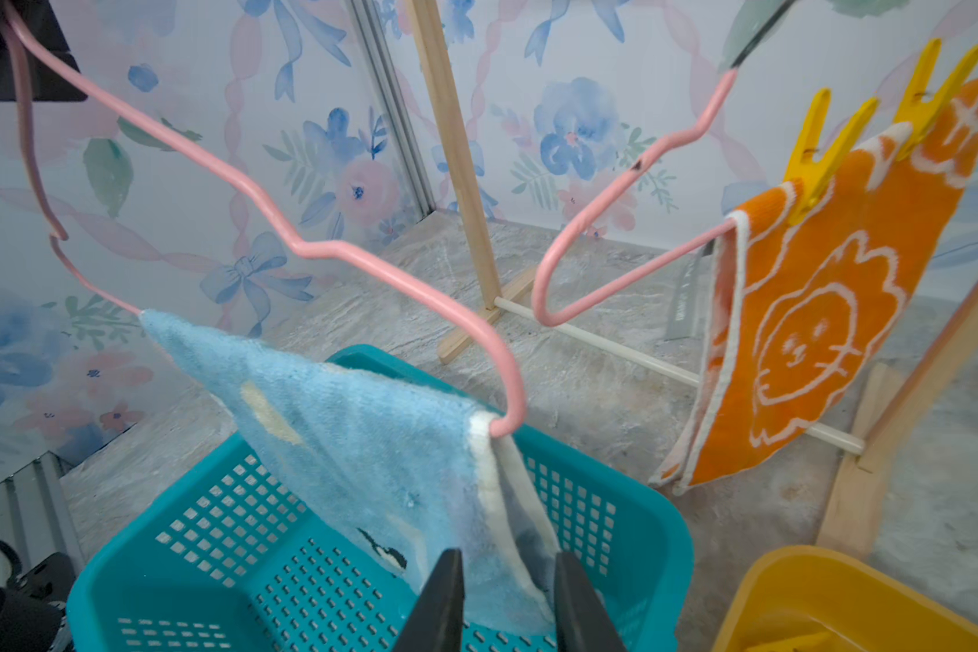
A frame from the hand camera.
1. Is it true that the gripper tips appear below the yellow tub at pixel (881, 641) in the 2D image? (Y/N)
N
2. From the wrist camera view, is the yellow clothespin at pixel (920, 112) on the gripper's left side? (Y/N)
N
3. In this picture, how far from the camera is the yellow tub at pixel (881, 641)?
approximately 9.5 inches
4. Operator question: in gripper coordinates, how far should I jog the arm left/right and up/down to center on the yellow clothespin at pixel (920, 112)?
right by 9.1 inches, up by 4.0 inches
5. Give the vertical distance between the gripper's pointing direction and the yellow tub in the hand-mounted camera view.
down by 6.8 inches
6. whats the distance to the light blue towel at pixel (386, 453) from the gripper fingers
approximately 2.7 inches
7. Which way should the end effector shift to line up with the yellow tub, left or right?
right
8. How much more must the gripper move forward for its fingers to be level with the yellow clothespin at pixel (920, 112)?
approximately 7.8 inches
